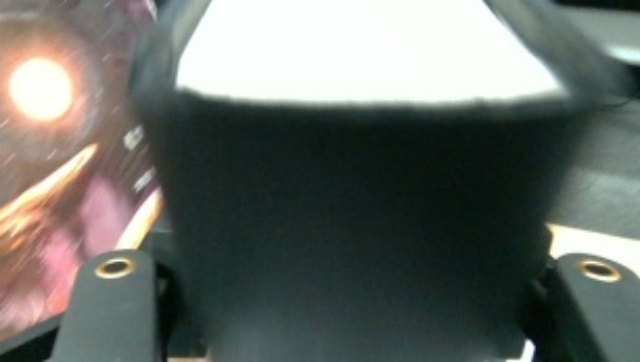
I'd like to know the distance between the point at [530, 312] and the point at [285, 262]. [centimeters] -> approximately 4.7 centimeters
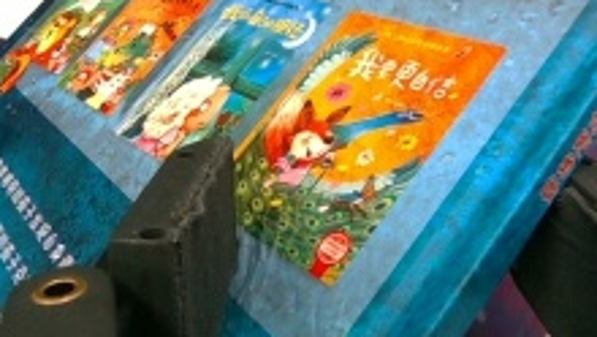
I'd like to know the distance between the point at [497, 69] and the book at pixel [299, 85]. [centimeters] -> approximately 4.2 centimeters
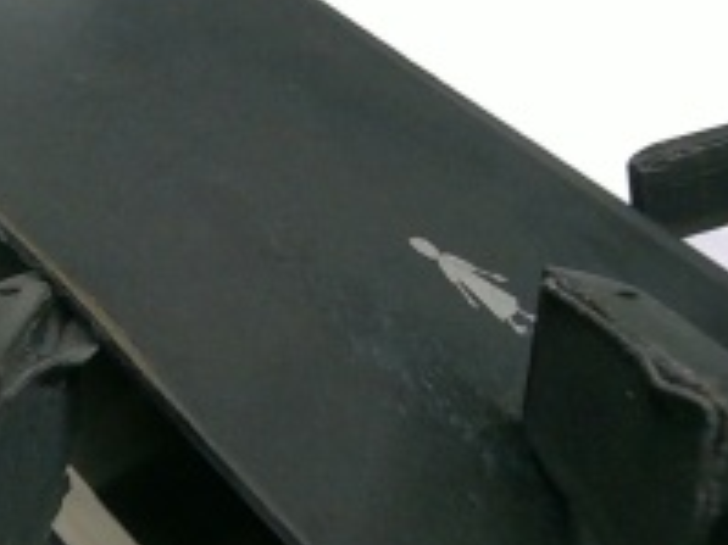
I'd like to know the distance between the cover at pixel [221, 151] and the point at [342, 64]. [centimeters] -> approximately 6.7 centimeters
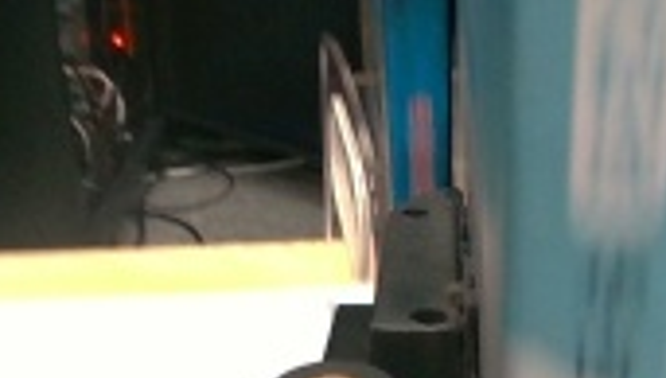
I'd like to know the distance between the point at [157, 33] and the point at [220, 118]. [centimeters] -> approximately 23.9 centimeters
